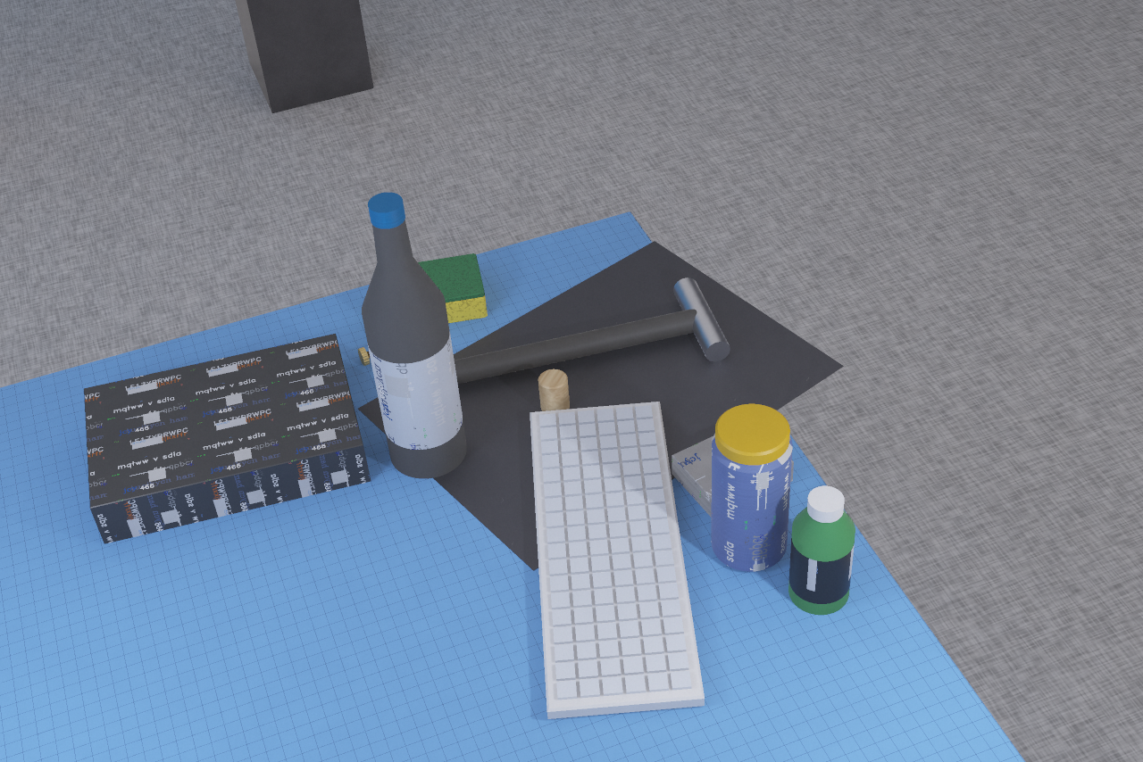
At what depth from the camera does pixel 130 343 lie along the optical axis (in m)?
2.754

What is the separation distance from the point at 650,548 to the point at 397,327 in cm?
30.1

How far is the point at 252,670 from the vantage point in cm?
131.3

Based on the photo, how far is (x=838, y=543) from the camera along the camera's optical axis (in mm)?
1265

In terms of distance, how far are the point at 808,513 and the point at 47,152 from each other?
2.444m

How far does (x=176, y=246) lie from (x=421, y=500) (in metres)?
1.679

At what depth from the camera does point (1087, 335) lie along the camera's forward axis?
2.618 meters

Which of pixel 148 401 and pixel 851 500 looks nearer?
pixel 148 401

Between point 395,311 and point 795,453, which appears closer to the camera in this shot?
point 395,311

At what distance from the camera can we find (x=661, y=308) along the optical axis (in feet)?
5.373

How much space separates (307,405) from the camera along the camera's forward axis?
148.2cm

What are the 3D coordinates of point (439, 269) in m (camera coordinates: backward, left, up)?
(-1.653, 0.143, 0.121)

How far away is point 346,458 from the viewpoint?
1443 mm

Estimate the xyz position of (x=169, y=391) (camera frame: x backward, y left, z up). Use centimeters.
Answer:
(-151.0, 40.0, -1.0)

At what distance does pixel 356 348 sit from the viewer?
161.9 centimetres

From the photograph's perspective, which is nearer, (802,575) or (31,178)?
(802,575)

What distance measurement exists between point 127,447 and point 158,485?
0.219 feet
